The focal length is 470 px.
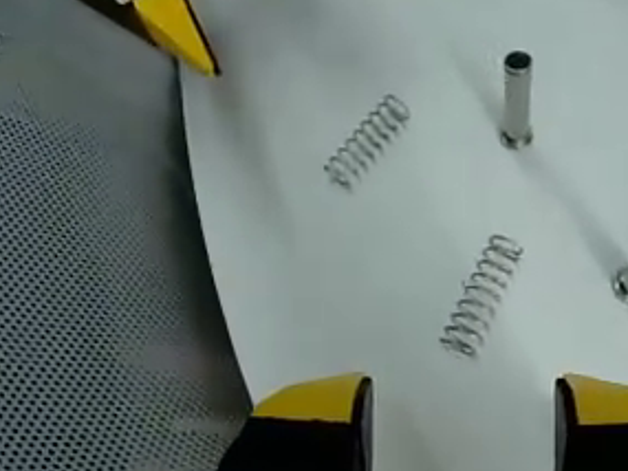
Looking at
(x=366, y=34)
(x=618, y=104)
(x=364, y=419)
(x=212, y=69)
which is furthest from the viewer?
(x=366, y=34)

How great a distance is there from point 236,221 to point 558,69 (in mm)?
193

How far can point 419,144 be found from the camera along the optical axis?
0.749 ft

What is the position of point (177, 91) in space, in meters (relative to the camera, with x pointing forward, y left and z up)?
(0.320, 0.104, 0.099)

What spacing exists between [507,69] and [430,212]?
0.250 ft

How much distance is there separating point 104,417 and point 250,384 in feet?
0.252

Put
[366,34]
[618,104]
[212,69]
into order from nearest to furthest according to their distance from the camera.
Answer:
1. [212,69]
2. [618,104]
3. [366,34]

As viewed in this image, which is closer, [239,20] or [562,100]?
[562,100]

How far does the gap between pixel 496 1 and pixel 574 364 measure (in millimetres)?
219

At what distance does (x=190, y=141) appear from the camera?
0.283 m

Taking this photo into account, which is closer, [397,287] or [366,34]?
[397,287]

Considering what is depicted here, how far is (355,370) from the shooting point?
0.199m

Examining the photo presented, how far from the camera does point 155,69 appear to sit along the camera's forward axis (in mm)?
315

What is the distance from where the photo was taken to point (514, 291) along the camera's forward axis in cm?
18.6

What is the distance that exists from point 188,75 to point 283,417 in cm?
27.4

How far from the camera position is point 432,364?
0.188 meters

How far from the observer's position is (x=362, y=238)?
22.0cm

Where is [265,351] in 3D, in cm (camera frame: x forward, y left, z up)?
(21.7, 2.5, -5.4)

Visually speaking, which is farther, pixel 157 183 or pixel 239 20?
pixel 239 20

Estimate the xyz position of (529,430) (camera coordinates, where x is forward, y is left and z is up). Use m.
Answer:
(0.163, -0.081, -0.082)

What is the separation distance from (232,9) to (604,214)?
0.296 metres

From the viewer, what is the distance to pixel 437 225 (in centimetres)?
20.9

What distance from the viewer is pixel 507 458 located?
0.532ft
